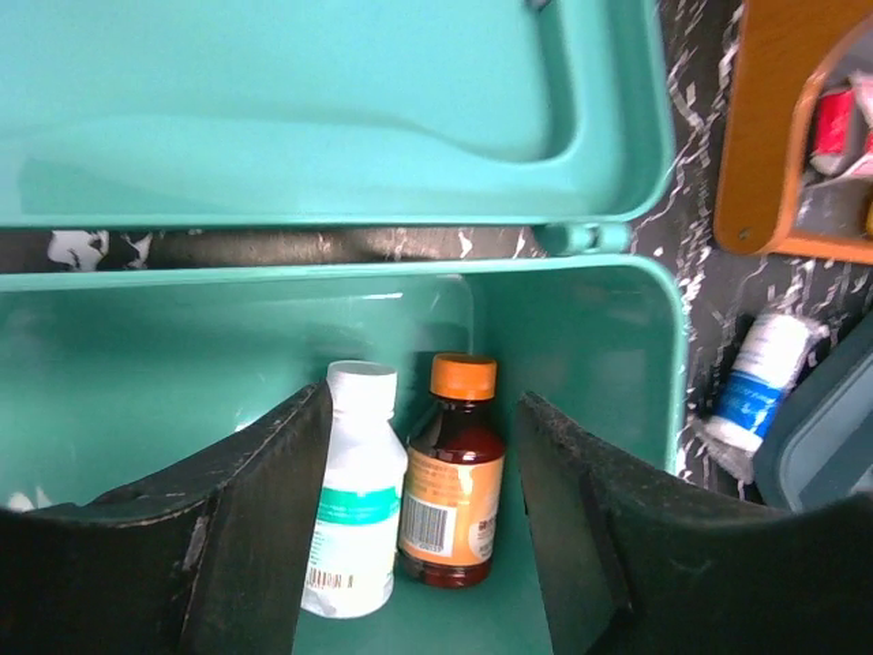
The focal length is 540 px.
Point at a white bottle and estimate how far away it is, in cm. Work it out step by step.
Position in the image: (349, 572)
Edges: (344, 618), (373, 363)
Size in pixels = sqrt((373 - 344)^2 + (618 - 363)^2) = 257 px
Actual size: about 10.3 cm
Distance = focal length * actual size / size in pixels = 540 * 10.3 / 257 = 21.6 cm
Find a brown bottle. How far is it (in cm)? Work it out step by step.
Position in the image: (456, 457)
Edges: (440, 585), (468, 355)
Size in pixels = sqrt((468 - 440)^2 + (585 - 355)^2) = 232 px
Actual size: about 10.1 cm
Distance = focal length * actual size / size in pixels = 540 * 10.1 / 232 = 23.5 cm
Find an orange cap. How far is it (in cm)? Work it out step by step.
Position in the image: (461, 375)
Edges: (431, 374), (494, 379)
Size in pixels = sqrt((494 - 431)^2 + (379 - 374)^2) = 63 px
Actual size: about 2.7 cm
Distance = focal length * actual size / size in pixels = 540 * 2.7 / 63 = 23.1 cm
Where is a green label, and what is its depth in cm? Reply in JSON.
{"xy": [347, 508], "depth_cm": 20.7}
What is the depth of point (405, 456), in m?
0.227
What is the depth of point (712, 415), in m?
0.329
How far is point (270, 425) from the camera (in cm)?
11.0
